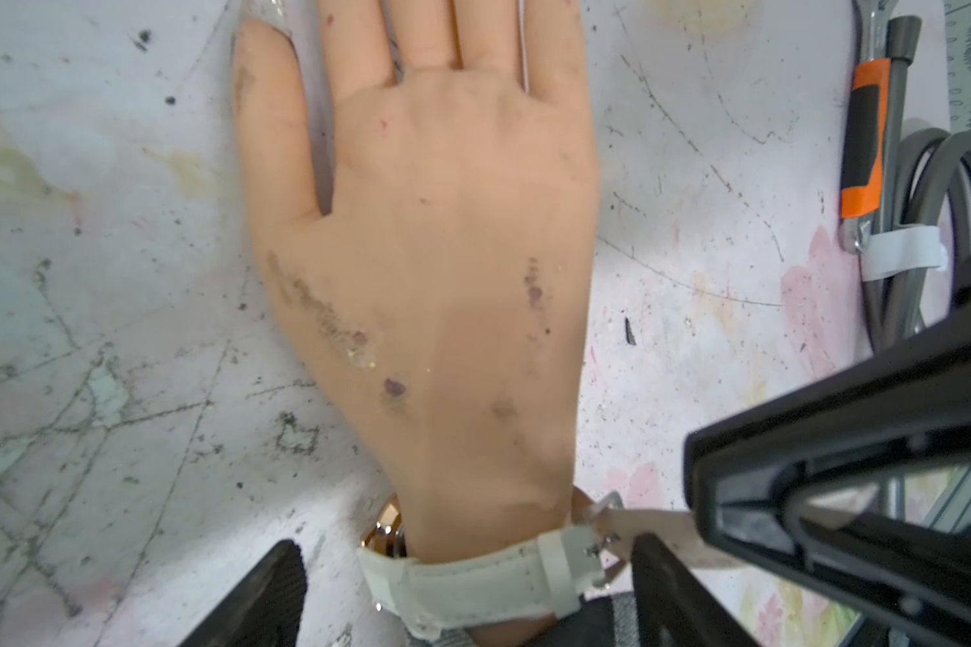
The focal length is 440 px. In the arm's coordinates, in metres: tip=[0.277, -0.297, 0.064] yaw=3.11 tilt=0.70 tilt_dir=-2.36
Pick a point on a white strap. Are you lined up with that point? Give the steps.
White strap: pixel (903, 249)
Where the gripper would land, going straight down: (430, 527)
Offset right in the image: about 0.327 m
Offset up in the image: about 0.091 m
Image right, in the arm's axes = (cos(yaw), sin(yaw)) = (cos(3.11), sin(3.11)) = (-1.000, 0.032)
Image up, in the arm's axes = (-sin(yaw), cos(yaw)) = (-0.032, -1.000)
Move = offset right * image right + offset up * image up = 0.327 * (-1.000, 0.032) + 0.091 * (-0.032, -1.000) = (-0.330, -0.081) m
Goal = tip + move = (0.277, -0.297) + (-0.330, -0.081) = (-0.053, -0.378) m
Distance to move = sqrt((-0.330)^2 + (-0.081)^2) = 0.340 m
Lined up (within 0.02 m)? 0.340 >= 0.02, so no
